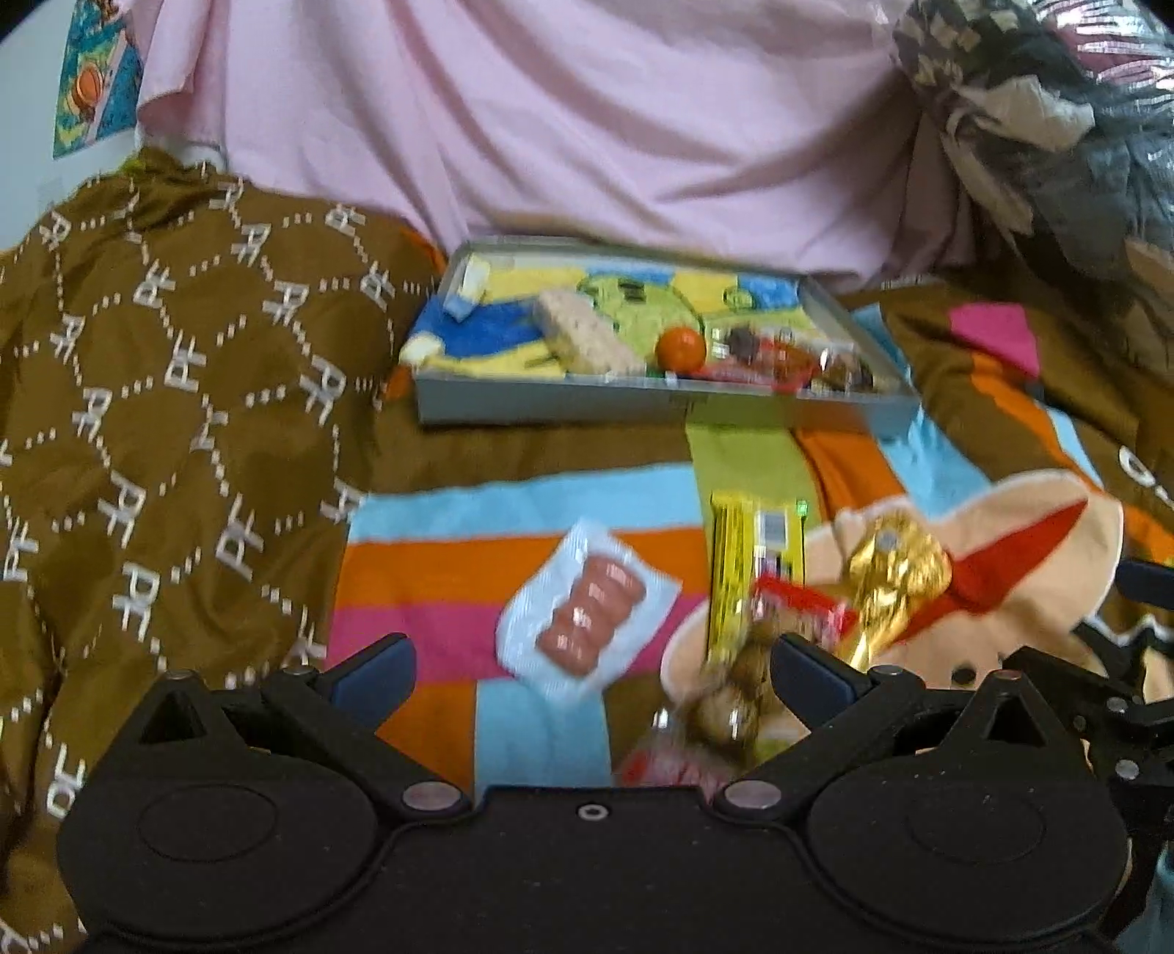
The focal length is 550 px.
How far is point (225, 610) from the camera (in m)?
0.21
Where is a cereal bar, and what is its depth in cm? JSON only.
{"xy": [588, 340], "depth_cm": 35.9}
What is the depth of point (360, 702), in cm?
10.4
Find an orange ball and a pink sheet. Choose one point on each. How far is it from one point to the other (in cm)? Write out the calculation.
Orange ball: at (681, 347), depth ~ 36.5 cm
Pink sheet: at (588, 125), depth ~ 43.9 cm
Gap across the image ~ 26.8 cm
Depth gap = 43.9 - 36.5 = 7.4 cm
Total distance = sqrt(gap across the image**2 + depth gap**2) = sqrt(26.8**2 + 7.4**2) = 27.8 cm
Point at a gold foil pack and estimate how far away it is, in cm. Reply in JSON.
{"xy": [892, 580], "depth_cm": 28.2}
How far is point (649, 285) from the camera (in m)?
0.50
